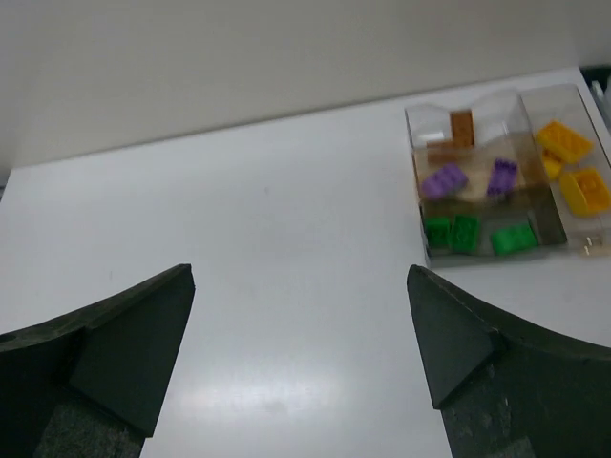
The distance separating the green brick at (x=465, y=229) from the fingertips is forty-two centimetres.
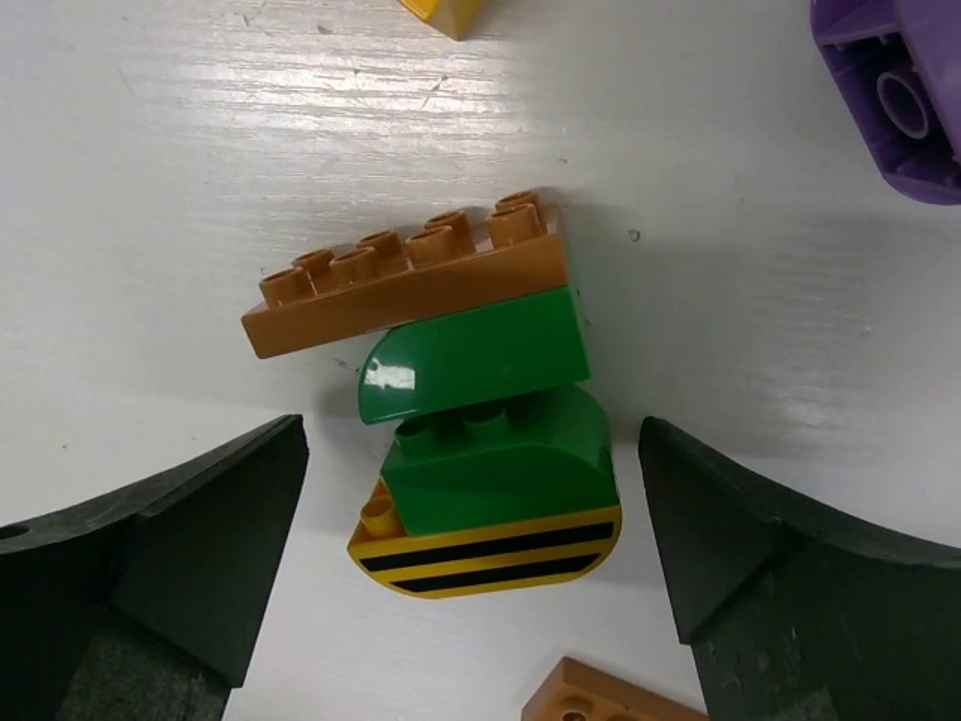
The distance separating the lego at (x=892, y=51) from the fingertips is eleven centimetres.
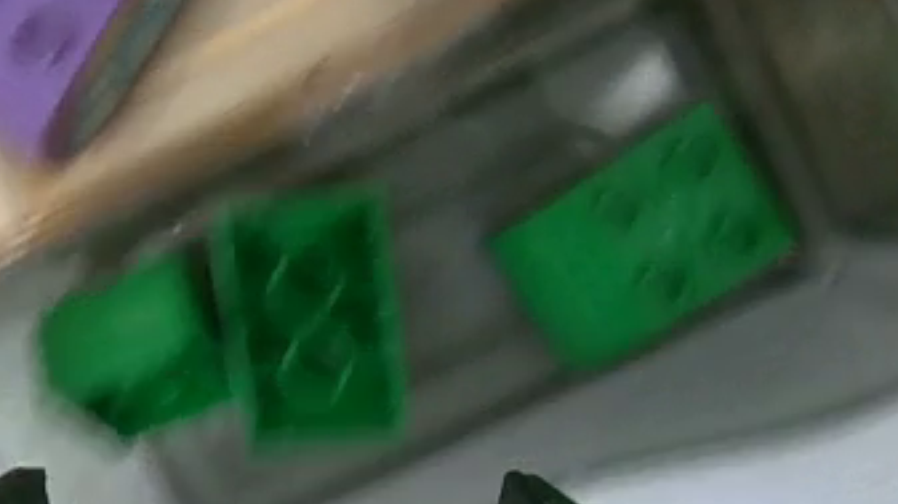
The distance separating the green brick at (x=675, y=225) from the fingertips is ten centimetres.
